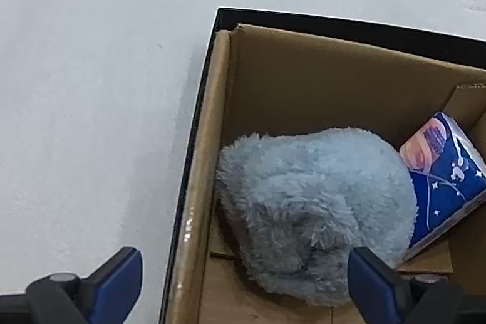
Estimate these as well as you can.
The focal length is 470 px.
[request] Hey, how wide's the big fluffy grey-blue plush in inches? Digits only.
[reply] 3
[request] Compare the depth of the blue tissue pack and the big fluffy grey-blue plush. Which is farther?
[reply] blue tissue pack
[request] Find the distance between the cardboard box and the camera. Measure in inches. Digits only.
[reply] 9
